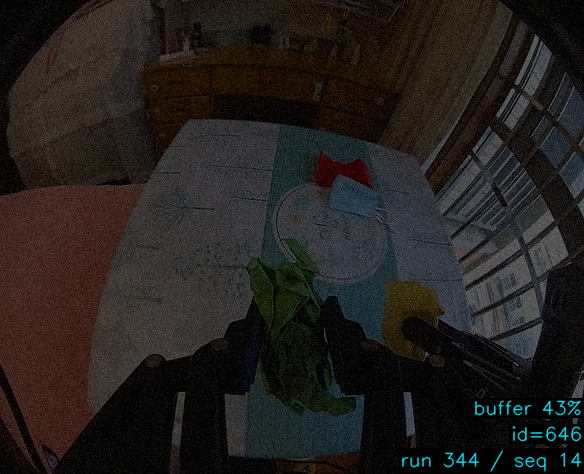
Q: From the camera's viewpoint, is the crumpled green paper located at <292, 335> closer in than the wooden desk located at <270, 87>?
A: Yes
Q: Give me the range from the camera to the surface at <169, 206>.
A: Approx. 34.5 centimetres
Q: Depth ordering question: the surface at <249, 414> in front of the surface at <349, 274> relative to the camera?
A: Yes
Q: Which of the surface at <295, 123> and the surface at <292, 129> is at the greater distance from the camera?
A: The surface at <295, 123>
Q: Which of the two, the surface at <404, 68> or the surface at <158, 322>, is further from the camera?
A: The surface at <404, 68>
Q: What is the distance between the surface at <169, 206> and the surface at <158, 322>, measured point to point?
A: Approx. 19.7 centimetres
